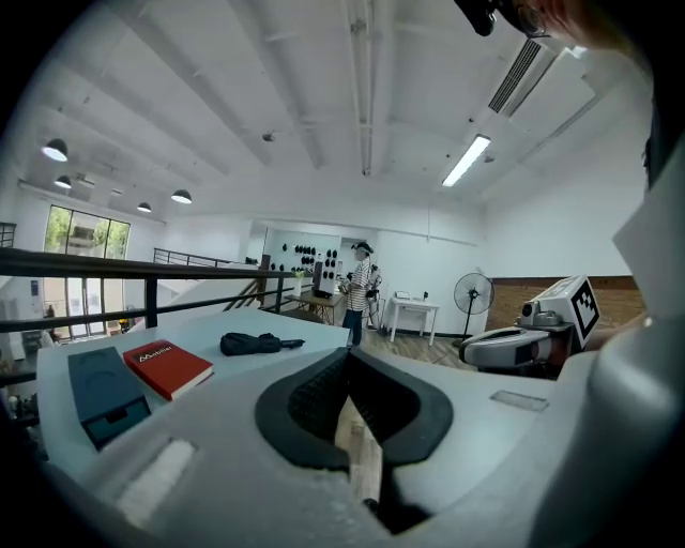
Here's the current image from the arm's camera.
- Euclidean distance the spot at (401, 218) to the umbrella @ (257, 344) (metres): 3.5
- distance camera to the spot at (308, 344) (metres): 0.7
